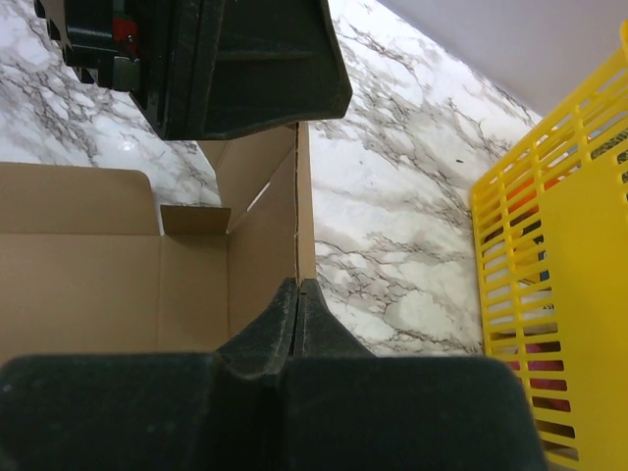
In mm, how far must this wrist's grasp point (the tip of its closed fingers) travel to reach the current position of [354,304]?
244

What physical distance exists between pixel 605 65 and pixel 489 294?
0.747 ft

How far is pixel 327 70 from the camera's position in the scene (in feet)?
0.467

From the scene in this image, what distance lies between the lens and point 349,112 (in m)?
0.460

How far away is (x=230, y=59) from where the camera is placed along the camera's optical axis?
113 mm

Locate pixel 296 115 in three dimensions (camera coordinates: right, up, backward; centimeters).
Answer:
(-0.7, 4.6, -14.4)

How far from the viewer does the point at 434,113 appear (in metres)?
0.502

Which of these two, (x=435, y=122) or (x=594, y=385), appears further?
(x=435, y=122)

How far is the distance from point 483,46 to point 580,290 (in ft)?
1.285

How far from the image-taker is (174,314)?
13.23 inches

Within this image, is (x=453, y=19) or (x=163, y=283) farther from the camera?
(x=453, y=19)

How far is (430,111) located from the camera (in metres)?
0.500

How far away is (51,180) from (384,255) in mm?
321

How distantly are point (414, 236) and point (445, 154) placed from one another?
0.129 meters

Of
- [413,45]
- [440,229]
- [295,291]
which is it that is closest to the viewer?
[295,291]

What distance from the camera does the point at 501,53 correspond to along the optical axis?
1.737 ft

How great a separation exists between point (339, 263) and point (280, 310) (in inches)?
11.29

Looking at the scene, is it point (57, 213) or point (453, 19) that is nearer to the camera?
point (57, 213)

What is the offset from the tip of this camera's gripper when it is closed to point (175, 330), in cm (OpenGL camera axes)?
(-11.7, -6.1, -18.4)

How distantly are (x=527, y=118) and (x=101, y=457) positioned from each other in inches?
25.49

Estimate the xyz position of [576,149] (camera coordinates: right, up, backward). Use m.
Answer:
(0.227, 0.077, -0.333)

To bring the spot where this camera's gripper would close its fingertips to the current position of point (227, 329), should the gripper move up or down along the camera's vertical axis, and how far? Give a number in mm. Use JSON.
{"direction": "down", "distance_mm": 63}

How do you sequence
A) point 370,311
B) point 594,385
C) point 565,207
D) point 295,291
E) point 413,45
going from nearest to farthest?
1. point 295,291
2. point 594,385
3. point 565,207
4. point 370,311
5. point 413,45

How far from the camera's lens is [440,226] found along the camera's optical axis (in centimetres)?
44.7

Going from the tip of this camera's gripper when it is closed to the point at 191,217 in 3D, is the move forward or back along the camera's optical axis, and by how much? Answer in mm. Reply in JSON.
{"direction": "forward", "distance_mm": 183}

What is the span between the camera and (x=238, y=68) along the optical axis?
0.120 m

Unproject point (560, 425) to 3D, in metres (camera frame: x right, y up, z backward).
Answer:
(0.193, -0.148, -0.300)
